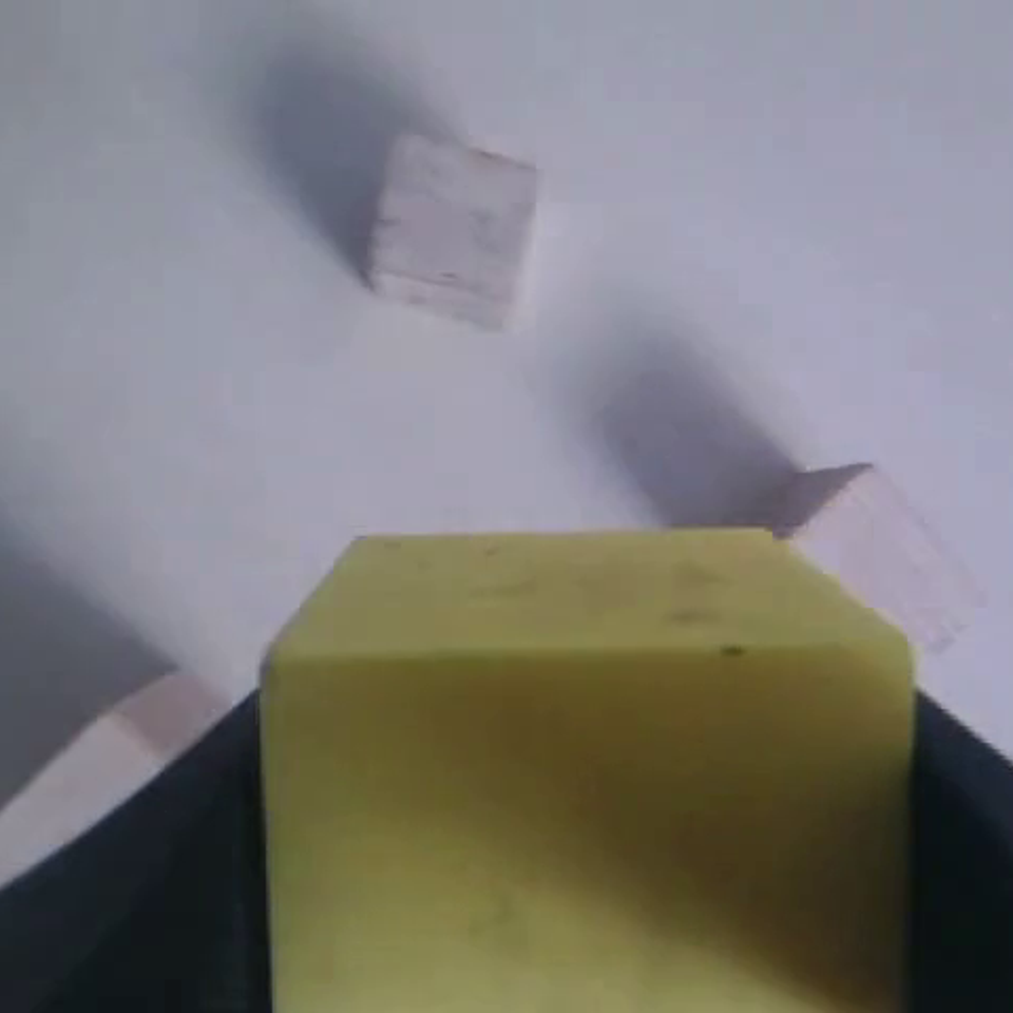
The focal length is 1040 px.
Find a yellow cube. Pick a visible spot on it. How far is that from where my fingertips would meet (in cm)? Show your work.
Where the fingertips would meet: pixel (579, 758), depth ≈ 12.0 cm
Yellow cube: pixel (585, 771), depth ≈ 8.8 cm
Forward = object depth - fingertip depth = 8.8 - 12.0 = -3.2 cm
Right of the fingertips ≈ 0.0 cm
Down from the fingertips ≈ -0.8 cm
Straight-line distance = √(forward² + right² + down²) = √((-3.2)² + 0.0² + (-0.8)²) = 3.3 cm
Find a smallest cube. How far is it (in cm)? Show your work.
Pixel: (454, 216)
Edges: (380, 214), (524, 248)
Apparent size = √((524 - 380)² + (248 - 214)²) = 148 px
Physical size ≈ 3.8 cm
Depth = focal length × physical size / apparent size = 1040 × 3.8 / 148 = 26.7 cm
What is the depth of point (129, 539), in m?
0.298
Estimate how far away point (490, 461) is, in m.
0.315
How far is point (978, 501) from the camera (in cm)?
34.0
